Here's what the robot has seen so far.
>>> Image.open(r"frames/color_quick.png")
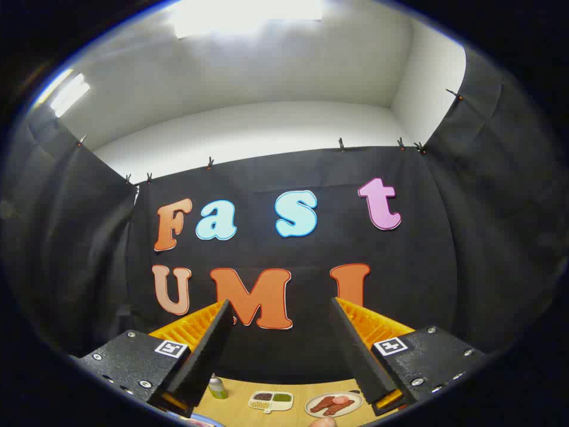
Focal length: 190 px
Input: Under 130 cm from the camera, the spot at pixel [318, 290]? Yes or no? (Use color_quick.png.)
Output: Yes.
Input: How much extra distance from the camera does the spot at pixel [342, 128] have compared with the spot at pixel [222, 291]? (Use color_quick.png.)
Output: 116.8 cm.
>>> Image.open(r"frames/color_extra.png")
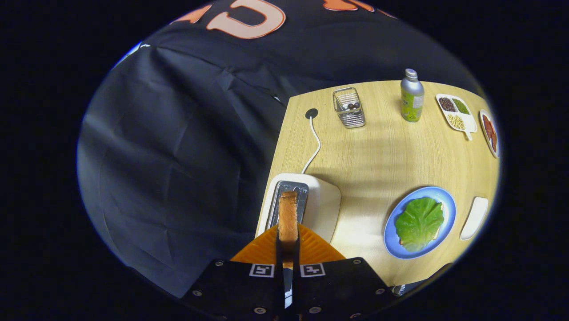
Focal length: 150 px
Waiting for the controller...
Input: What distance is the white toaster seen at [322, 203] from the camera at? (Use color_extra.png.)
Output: 26.1 cm.
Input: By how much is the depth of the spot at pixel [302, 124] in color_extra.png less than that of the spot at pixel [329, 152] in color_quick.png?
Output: 47.9 cm.
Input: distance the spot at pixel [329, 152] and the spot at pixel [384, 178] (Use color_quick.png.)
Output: 35.3 cm.
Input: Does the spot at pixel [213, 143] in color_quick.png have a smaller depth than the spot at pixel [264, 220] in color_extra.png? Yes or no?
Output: No.
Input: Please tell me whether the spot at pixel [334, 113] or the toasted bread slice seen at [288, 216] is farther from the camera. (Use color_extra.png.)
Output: The spot at pixel [334, 113].
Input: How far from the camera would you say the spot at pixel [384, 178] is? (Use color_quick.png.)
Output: 91.9 cm.
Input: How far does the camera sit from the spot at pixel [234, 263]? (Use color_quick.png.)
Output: 82.0 cm.
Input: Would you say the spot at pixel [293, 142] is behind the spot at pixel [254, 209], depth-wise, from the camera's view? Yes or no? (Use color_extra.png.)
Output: No.
